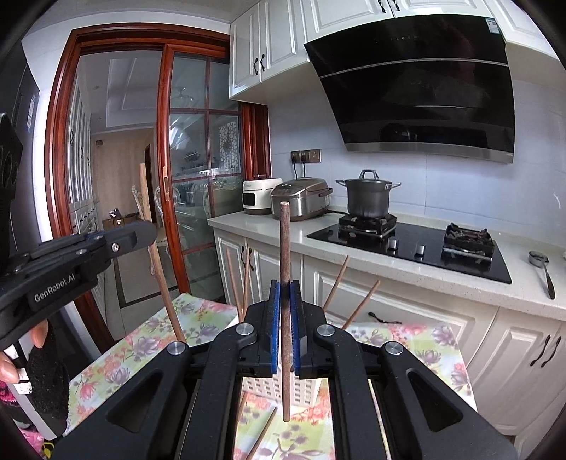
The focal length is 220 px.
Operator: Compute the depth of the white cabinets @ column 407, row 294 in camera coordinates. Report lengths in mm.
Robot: 573
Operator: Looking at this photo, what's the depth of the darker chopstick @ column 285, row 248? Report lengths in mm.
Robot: 135
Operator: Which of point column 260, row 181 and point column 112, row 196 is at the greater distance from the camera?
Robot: point column 112, row 196
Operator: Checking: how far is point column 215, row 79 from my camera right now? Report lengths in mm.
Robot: 1312
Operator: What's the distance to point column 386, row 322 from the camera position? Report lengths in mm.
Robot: 644
